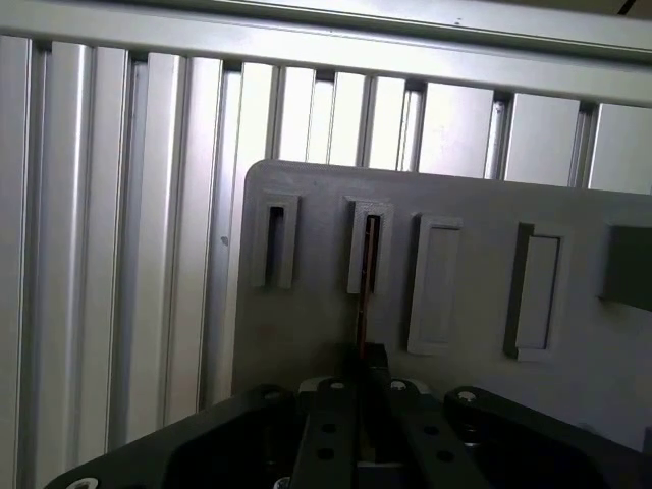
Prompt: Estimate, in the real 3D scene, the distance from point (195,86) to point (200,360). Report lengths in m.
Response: about 0.120 m

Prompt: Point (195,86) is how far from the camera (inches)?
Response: about 6.7 in

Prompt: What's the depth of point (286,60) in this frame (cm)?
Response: about 17.1 cm

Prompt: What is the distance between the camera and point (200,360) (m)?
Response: about 0.181 m

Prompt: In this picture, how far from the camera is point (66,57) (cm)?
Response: about 16.8 cm

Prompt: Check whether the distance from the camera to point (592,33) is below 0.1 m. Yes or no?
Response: no

